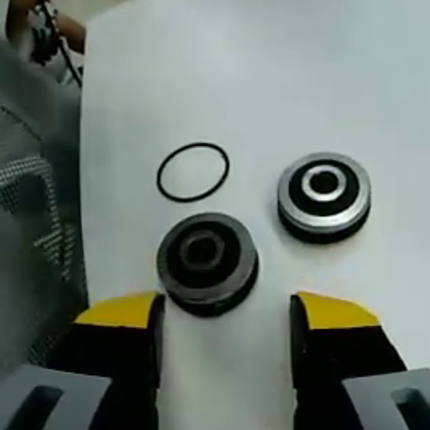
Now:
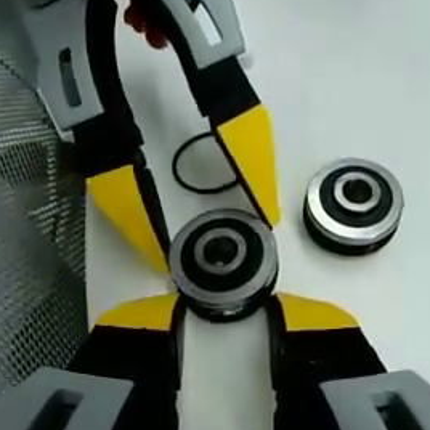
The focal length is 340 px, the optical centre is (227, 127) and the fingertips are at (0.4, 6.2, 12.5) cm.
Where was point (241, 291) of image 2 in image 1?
[224, 286]
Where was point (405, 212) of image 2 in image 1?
[373, 198]
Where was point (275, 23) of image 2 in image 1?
[242, 31]
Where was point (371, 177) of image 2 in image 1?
[337, 168]
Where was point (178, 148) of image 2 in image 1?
[161, 163]
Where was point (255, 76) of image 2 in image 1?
[226, 87]
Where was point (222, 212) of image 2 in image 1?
[202, 216]
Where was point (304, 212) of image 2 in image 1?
[277, 208]
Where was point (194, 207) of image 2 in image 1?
[178, 215]
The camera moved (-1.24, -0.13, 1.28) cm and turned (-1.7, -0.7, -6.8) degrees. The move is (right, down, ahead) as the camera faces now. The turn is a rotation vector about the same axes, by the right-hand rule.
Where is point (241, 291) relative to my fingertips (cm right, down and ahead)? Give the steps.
In image 1: (224, 286)
Lens distortion: too large to triangulate
Depth ~ 10.9 cm
Right of the camera ~ 0.5 cm
Down from the camera ~ 5.7 cm
From the fingertips = (right, down, depth) - fingertips = (0.5, 5.7, 10.9) - (0.4, 6.2, 12.5) = (0.1, -0.5, -1.6) cm
Between the fingers? yes
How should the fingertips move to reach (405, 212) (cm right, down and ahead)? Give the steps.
In image 1: (373, 198)
Lens distortion: too large to triangulate
Depth ~ 13.9 cm
Right of the camera ~ 8.3 cm
Down from the camera ~ 3.9 cm
From the fingertips = (right, down, depth) - fingertips = (8.3, 3.9, 13.9) - (0.4, 6.2, 12.5) = (7.9, -2.3, 1.4) cm
Between the fingers? no
